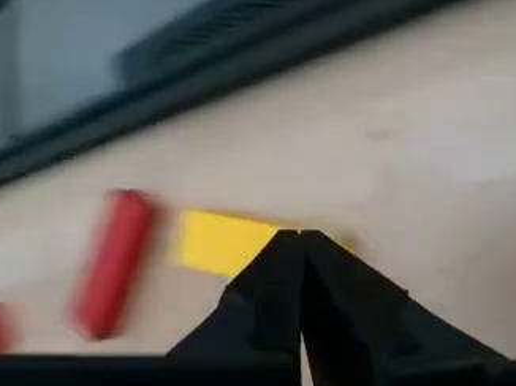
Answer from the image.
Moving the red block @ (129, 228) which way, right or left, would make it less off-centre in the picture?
Right.

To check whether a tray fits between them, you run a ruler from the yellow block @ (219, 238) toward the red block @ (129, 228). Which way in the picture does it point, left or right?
Left.

